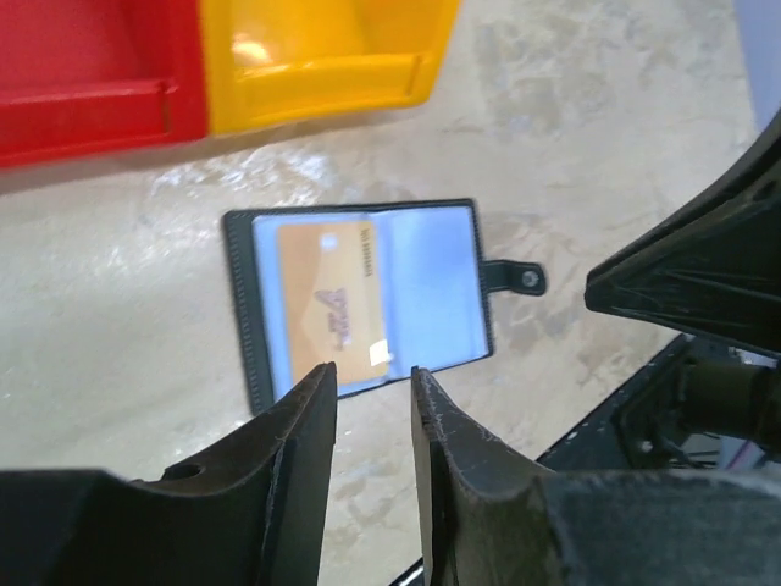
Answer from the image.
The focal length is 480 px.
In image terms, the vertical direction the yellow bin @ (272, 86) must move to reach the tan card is down.
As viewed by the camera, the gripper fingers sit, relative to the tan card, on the right.
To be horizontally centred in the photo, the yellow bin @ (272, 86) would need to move right.
